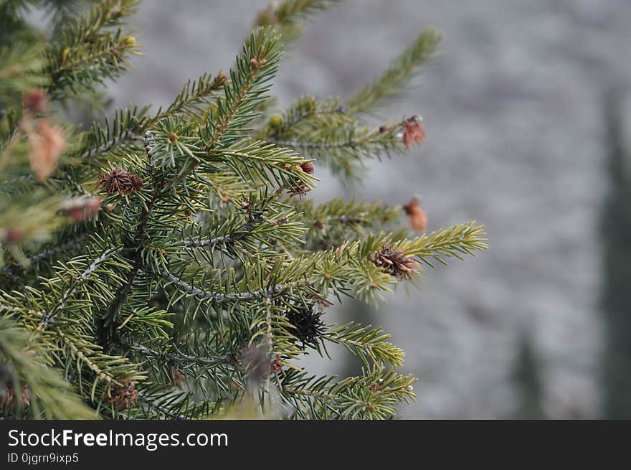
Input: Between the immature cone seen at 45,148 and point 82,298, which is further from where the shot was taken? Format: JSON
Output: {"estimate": "point 82,298"}
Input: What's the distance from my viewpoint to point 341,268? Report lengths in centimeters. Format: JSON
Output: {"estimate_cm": 45.7}
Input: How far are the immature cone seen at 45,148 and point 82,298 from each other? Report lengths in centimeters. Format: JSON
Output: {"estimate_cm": 10.9}
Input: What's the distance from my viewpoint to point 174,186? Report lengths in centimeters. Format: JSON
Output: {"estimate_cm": 45.4}
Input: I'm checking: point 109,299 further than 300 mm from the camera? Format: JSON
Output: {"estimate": true}
